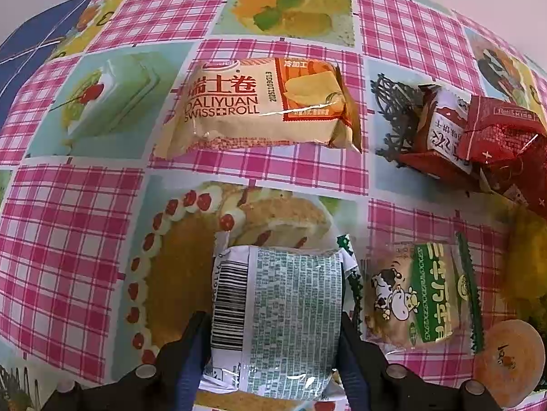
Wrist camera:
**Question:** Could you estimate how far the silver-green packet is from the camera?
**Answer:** Somewhere near 100 millimetres.

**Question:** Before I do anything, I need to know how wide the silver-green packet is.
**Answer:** I'd say 48 millimetres.

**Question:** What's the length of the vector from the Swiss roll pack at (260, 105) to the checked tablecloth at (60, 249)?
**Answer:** Somewhere around 136 millimetres.

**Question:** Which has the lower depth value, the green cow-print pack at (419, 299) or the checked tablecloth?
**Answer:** The nearer one is the green cow-print pack.

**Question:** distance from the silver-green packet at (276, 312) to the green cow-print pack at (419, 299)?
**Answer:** Roughly 63 millimetres.

